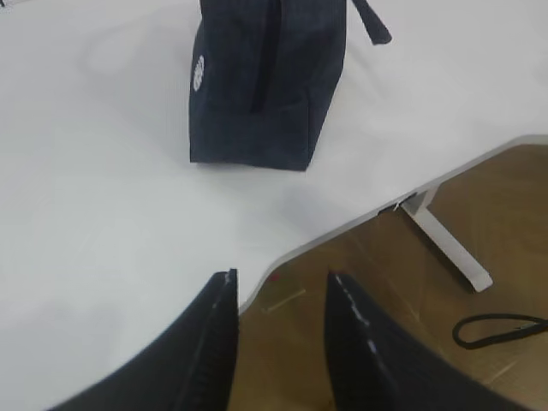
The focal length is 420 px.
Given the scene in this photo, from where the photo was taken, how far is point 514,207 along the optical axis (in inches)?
51.65

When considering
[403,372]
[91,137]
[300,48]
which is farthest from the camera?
[91,137]

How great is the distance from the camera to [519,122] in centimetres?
48.3

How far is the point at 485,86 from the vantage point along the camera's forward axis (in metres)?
0.519

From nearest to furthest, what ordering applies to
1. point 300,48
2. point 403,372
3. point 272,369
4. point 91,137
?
point 403,372
point 300,48
point 91,137
point 272,369

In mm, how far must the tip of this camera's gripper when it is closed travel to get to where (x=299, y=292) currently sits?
1092

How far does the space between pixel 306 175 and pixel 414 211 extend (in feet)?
3.063

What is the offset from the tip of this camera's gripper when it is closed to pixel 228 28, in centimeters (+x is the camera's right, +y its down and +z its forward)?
(-3.8, -16.0, 21.2)

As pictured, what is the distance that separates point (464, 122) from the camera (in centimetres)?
48.5

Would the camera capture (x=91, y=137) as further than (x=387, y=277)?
No

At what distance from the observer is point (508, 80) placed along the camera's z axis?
1.724 feet

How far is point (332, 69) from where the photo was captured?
1.242ft

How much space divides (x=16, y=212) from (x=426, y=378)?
446mm

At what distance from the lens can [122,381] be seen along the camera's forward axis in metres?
0.069

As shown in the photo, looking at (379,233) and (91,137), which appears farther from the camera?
(379,233)

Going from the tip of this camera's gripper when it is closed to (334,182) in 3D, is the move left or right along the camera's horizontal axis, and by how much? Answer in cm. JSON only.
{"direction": "right", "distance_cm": 6.0}

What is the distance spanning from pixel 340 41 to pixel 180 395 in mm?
345

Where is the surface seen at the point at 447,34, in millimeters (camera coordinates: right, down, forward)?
(237, -215, 581)

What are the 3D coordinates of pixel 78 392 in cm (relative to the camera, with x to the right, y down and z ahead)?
(-14.7, 15.2, 32.0)

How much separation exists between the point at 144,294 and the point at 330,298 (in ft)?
0.966

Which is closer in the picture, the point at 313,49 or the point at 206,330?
the point at 206,330

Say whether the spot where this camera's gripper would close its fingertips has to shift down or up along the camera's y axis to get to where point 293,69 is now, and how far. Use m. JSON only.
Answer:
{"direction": "up", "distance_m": 0.134}

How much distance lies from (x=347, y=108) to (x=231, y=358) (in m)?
0.427

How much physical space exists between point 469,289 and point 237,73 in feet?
3.471

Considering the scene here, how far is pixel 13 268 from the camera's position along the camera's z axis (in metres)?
0.382

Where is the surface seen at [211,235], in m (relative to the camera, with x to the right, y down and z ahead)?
(-0.060, 0.042, 0.400)

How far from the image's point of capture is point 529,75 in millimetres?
529
